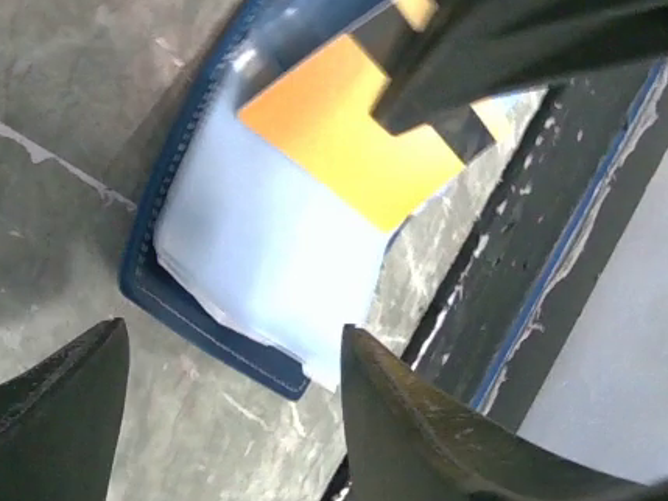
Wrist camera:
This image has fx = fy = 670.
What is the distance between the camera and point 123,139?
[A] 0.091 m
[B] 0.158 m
[B]
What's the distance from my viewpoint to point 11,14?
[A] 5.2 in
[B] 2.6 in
[A]
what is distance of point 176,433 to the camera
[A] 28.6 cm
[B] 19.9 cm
[B]
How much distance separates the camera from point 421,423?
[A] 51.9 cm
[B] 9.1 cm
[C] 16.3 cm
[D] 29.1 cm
[B]
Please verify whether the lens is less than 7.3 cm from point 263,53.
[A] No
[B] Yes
[A]
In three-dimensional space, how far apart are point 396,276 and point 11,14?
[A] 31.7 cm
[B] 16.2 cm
[B]
